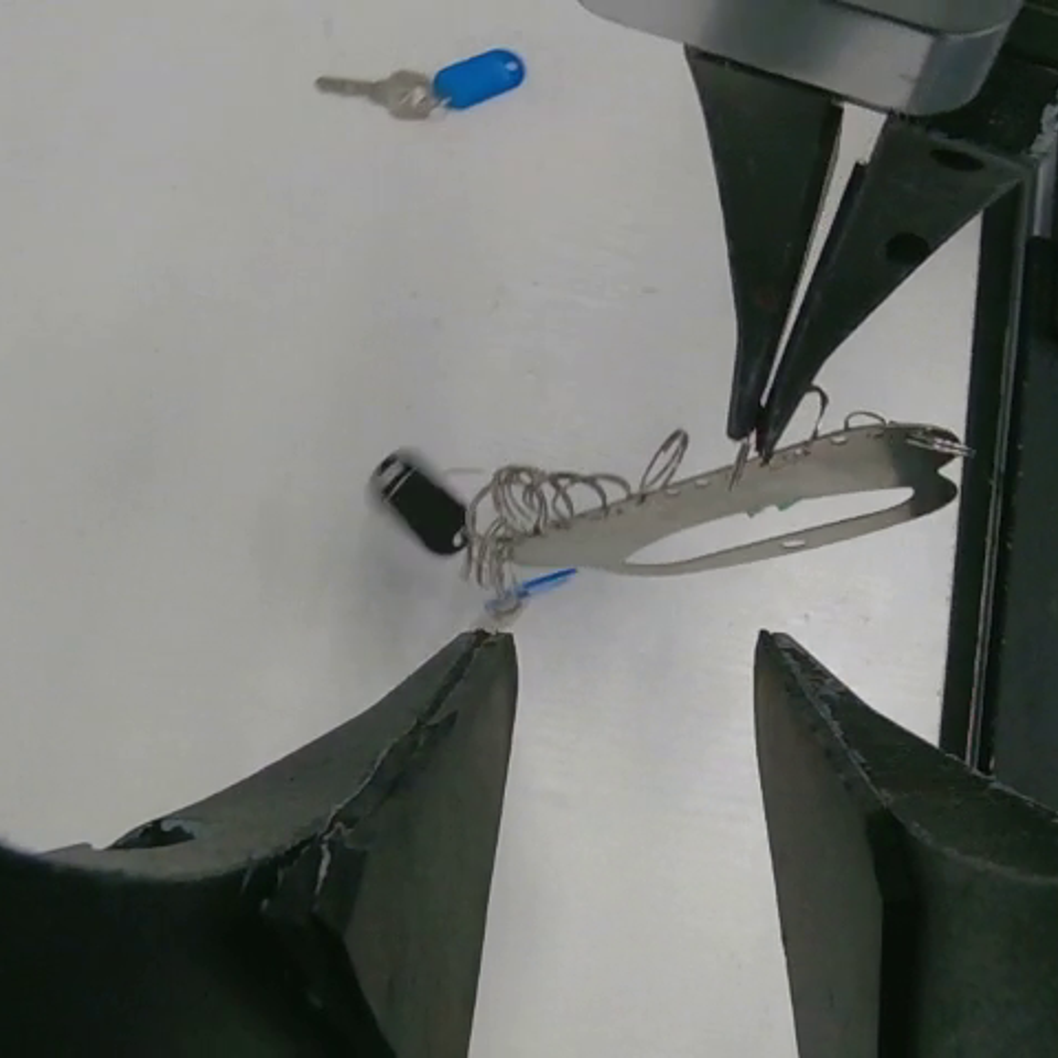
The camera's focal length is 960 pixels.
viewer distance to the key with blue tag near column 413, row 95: 0.455 meters.
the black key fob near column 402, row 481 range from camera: 0.405 meters.
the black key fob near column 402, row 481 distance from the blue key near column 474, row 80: 0.204 meters.
